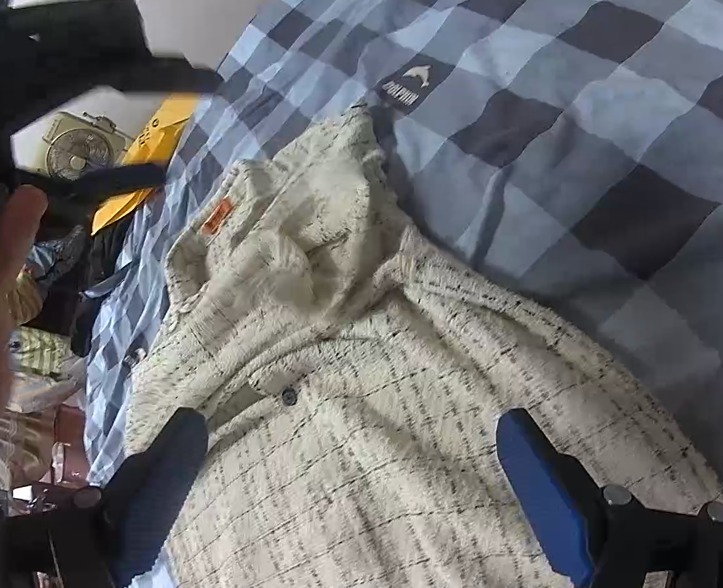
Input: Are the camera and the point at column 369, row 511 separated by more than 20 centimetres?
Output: yes
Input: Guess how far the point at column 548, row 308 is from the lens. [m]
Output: 0.200 metres
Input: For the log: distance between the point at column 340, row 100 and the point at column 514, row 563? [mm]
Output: 470 millimetres
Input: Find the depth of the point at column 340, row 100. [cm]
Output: 43.7 centimetres
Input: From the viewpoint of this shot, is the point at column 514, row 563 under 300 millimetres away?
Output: yes
